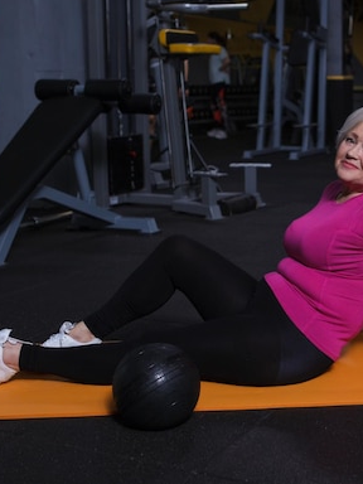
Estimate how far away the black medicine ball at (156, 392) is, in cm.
165.4
